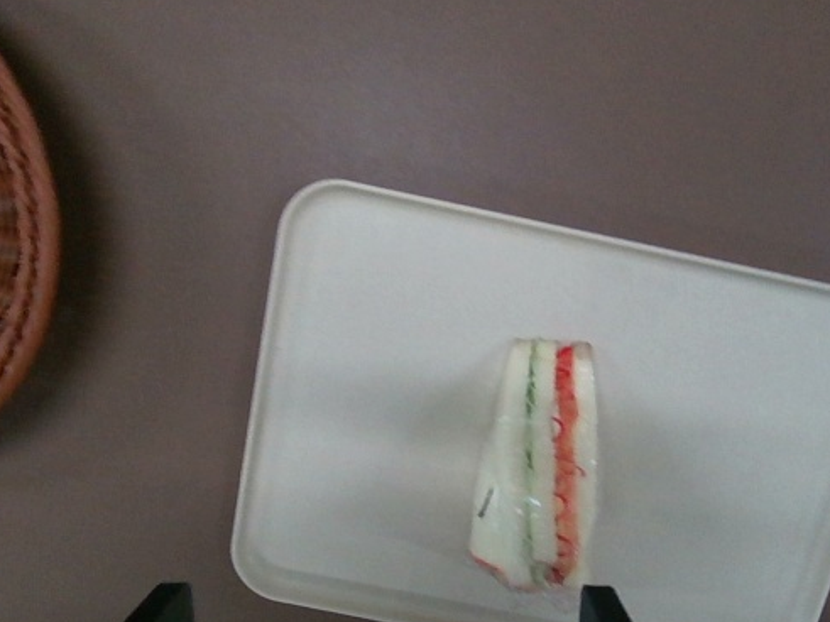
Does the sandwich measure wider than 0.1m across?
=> No
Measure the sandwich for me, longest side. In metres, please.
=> 0.144m
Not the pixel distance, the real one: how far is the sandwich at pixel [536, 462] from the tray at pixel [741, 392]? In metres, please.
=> 0.138m
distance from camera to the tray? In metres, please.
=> 0.395m
